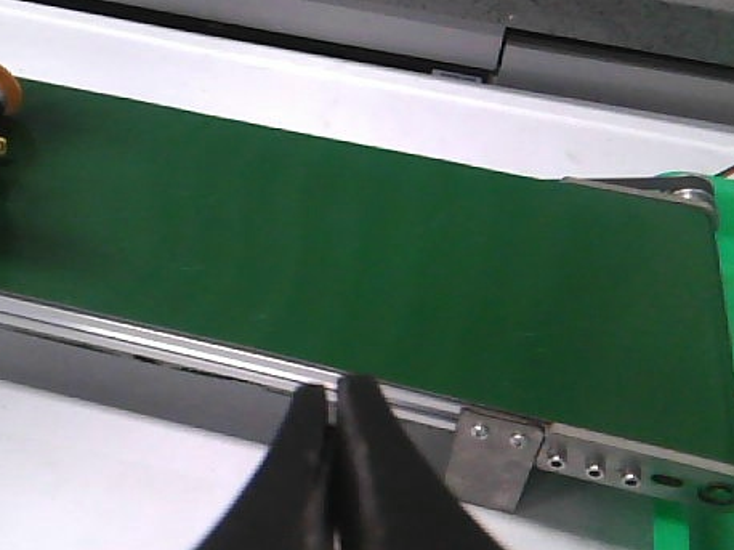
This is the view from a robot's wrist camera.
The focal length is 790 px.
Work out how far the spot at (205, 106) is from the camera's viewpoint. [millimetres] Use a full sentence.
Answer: The distance between the lens and the spot at (205, 106) is 546 millimetres.
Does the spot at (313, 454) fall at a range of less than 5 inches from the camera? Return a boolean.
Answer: true
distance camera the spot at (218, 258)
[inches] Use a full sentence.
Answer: Looking through the camera, the spot at (218, 258) is about 14 inches away.
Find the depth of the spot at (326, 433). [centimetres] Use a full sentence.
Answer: The distance from the camera to the spot at (326, 433) is 10 centimetres.
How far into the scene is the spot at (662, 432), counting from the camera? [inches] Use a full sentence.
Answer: From the lens, the spot at (662, 432) is about 13 inches away.
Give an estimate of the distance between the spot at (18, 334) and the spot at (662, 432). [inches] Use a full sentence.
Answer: The 3D distance between the spot at (18, 334) and the spot at (662, 432) comes to 11 inches.
